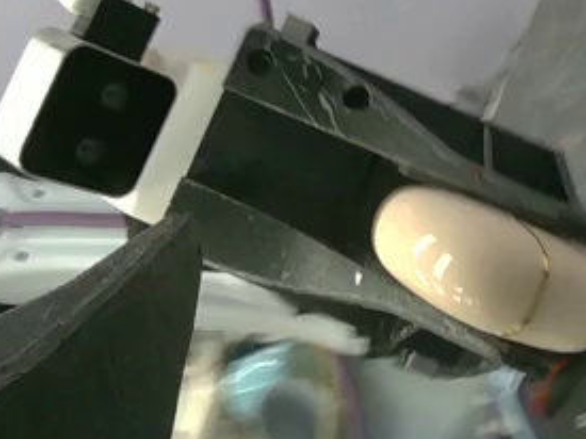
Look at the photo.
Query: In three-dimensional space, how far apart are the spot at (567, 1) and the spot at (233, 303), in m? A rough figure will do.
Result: 0.37 m
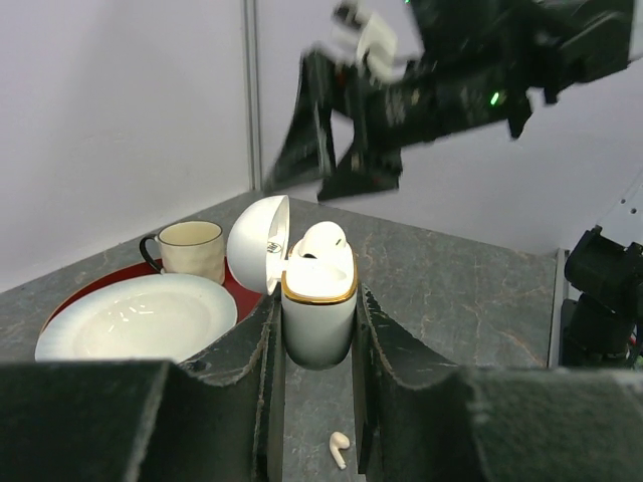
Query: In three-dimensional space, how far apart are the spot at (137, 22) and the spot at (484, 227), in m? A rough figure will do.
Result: 0.75 m
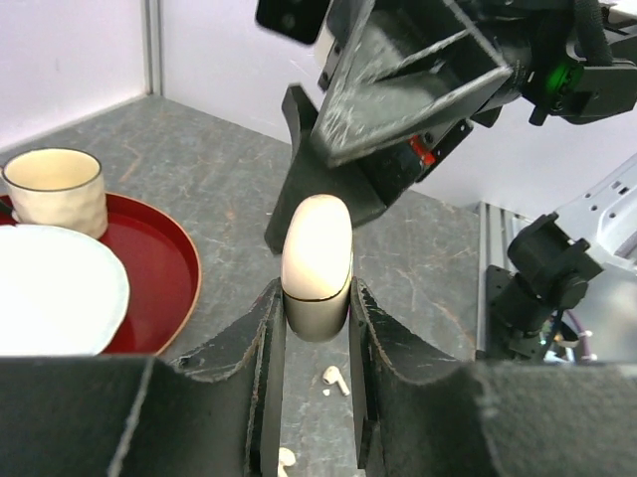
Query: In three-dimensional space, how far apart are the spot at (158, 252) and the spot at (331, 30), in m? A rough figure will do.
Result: 0.35 m
